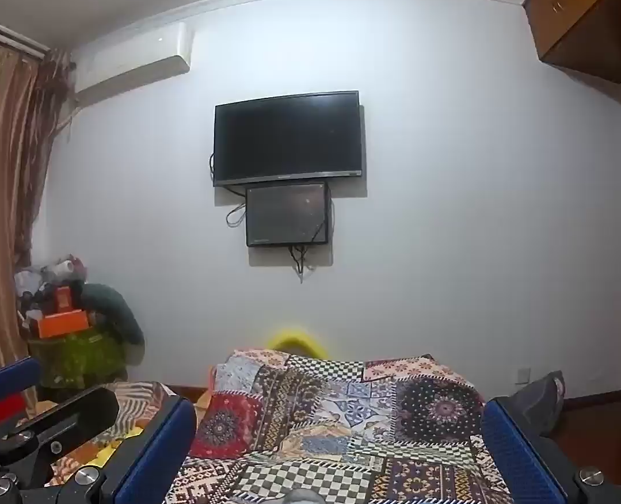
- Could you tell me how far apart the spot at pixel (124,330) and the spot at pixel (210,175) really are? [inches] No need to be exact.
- 38 inches
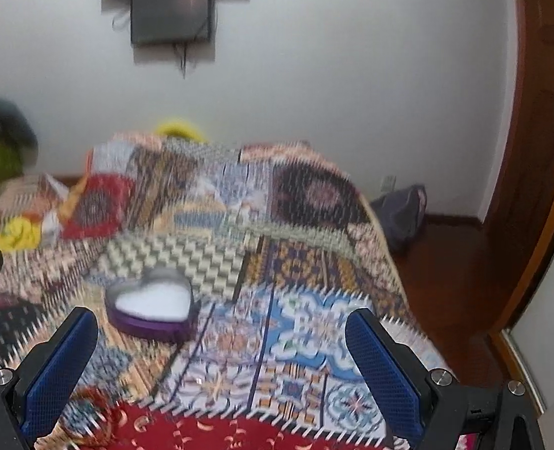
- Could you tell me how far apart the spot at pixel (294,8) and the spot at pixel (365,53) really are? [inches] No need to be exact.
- 17 inches
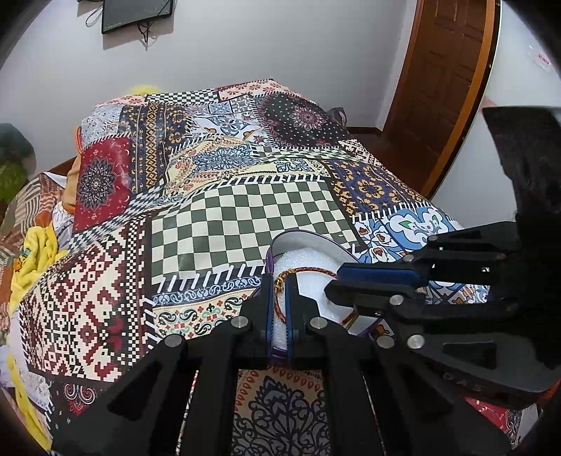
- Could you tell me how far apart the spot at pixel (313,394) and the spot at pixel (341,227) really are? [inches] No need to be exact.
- 7 inches
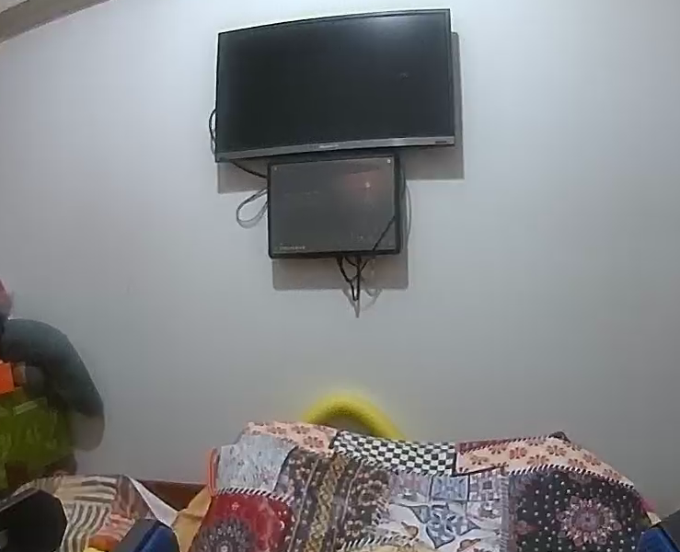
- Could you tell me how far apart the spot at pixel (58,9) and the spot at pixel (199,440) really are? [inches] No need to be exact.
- 71 inches
